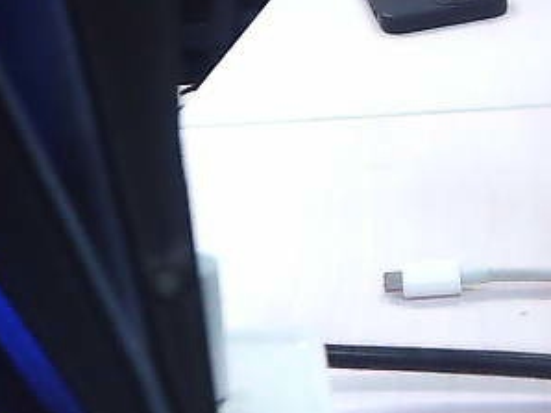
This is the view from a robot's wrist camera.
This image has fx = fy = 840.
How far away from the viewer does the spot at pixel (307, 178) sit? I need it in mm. The camera is 385 mm from the spot at pixel (307, 178).
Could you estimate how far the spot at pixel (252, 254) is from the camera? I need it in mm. Roughly 337 mm.
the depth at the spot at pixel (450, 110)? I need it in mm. 423 mm from the camera.
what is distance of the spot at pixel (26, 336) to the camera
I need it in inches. Maybe 2.9 in.
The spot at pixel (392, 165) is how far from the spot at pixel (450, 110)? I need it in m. Roughly 0.063 m.
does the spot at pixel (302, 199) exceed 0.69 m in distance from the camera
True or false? False.
